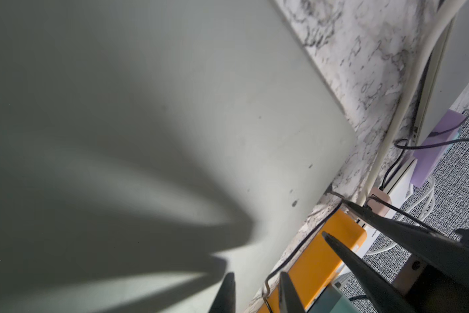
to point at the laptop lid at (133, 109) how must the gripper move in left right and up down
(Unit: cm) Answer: left by 2.2 cm, up by 7.6 cm
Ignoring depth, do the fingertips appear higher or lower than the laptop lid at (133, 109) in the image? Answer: lower
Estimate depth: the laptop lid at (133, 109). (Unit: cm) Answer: 4.2 cm
